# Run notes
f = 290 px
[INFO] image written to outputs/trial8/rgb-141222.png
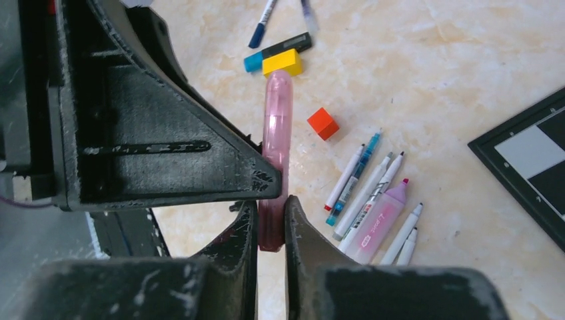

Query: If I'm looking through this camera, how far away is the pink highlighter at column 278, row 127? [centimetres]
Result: 12.7 centimeters
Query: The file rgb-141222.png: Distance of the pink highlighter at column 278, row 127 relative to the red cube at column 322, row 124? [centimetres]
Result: 21.7 centimeters
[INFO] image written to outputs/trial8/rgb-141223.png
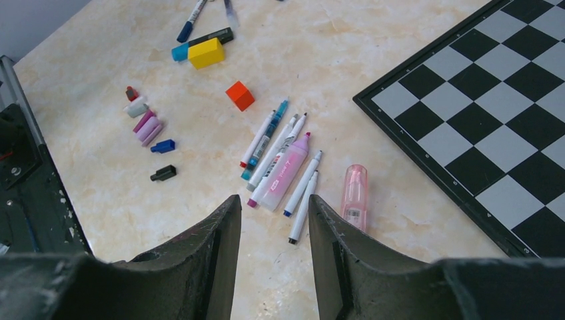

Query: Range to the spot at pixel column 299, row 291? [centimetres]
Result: 28.5 centimeters
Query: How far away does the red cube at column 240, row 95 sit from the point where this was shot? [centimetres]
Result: 37.8 centimeters
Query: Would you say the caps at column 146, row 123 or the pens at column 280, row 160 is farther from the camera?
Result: The caps
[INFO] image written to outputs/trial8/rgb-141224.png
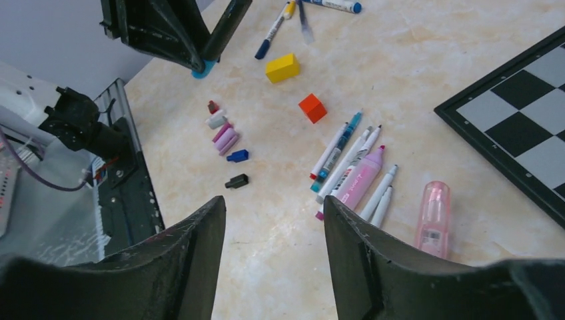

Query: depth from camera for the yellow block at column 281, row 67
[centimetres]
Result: 45.4 centimeters
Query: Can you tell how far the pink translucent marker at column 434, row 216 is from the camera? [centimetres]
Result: 25.6 centimeters
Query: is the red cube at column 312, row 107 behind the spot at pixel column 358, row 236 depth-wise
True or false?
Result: True
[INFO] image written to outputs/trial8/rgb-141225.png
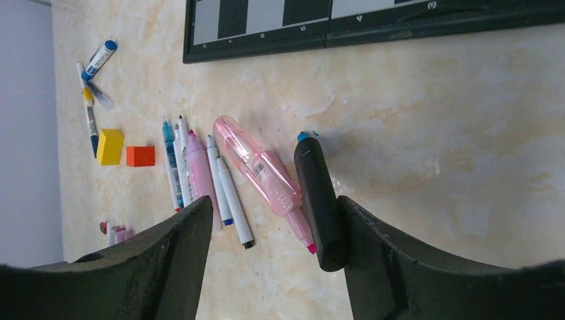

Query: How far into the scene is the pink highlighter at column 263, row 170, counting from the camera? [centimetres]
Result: 20.8 centimeters
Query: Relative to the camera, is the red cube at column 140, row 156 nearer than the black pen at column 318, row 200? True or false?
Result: False
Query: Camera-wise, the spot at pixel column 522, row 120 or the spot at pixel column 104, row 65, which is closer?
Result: The spot at pixel column 522, row 120
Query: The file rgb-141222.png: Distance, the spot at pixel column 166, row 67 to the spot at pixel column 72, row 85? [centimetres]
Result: 5.1 centimeters
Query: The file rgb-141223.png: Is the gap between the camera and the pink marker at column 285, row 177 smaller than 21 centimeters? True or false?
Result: False
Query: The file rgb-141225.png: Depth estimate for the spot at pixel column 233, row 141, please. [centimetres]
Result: 21.0 centimeters
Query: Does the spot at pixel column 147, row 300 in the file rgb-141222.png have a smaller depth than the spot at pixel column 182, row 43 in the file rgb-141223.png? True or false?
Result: True
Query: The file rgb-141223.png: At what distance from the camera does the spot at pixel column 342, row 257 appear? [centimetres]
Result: 7.6 centimeters
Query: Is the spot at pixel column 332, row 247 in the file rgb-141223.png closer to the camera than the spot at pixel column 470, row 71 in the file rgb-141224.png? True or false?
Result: True
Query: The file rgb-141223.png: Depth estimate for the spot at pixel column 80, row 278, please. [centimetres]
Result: 3.3 centimeters
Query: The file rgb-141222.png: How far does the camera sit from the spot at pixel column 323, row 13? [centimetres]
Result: 41.6 centimeters
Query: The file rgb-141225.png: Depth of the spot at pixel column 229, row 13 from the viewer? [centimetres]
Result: 21.9 centimeters
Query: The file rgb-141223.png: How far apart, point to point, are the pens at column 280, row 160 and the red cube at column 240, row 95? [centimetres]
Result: 10.8 centimeters
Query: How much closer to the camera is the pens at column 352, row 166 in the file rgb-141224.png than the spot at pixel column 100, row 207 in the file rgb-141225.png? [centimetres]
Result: 17.9 centimeters
